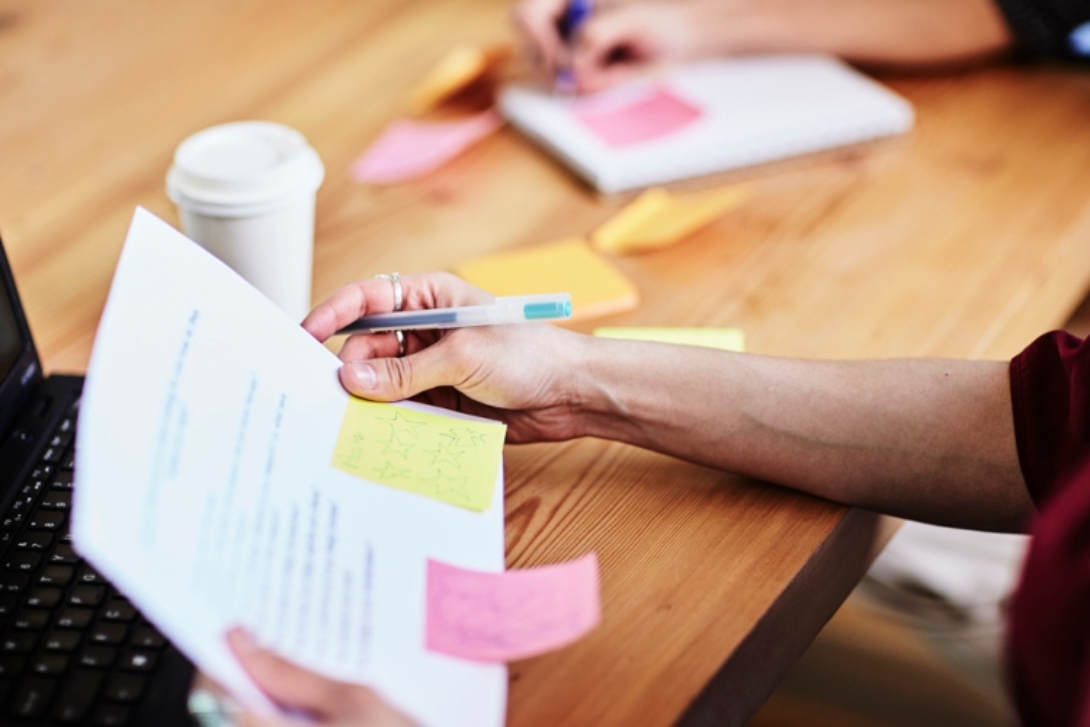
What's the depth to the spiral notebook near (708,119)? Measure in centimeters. 97 cm.
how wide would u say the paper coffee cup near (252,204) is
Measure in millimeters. 70 mm.
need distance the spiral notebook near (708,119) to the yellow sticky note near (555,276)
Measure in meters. 0.18 m.
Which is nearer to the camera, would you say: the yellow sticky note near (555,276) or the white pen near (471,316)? The white pen.
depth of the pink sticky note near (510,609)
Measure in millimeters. 641 mm.
